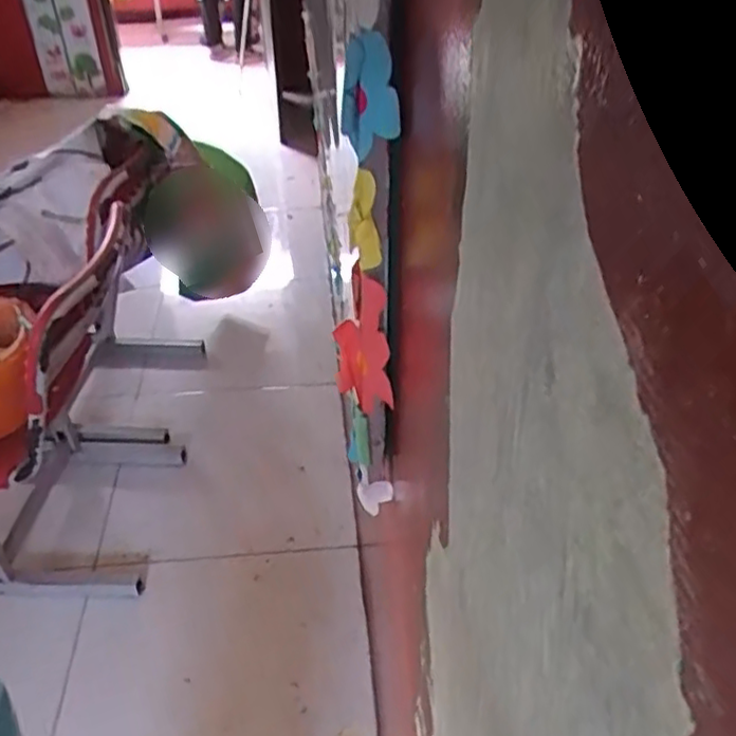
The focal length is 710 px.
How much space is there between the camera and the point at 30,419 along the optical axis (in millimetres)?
1196

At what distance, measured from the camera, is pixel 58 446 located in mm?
1808

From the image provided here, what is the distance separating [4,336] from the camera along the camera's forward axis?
4.410ft

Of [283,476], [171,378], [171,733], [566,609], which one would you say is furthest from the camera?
[171,378]

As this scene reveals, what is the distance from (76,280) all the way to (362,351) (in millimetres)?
687

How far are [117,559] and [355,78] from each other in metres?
1.366

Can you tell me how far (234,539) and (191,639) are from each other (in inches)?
13.31

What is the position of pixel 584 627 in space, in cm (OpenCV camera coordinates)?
(6.4, 7.7, 21.0)

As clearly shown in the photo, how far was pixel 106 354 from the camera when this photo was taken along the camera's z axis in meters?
2.275

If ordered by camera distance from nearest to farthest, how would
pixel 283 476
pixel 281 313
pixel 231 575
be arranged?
pixel 231 575
pixel 283 476
pixel 281 313

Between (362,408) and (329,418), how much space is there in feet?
4.014

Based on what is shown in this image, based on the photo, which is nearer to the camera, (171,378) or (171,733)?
(171,733)

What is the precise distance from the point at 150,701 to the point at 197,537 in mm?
476

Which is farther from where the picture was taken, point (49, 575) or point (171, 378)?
point (171, 378)

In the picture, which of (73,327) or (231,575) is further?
(231,575)

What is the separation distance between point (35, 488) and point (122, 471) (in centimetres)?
21.9

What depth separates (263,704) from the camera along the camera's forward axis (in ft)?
4.433

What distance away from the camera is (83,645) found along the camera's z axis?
1423 millimetres

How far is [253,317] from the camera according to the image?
9.053 ft

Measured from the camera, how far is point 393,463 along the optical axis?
75.8 cm

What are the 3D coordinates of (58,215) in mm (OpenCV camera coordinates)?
(-679, -335, 1556)

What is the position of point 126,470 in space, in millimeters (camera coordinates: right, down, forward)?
(-628, 265, 1843)

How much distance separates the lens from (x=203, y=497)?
6.020ft
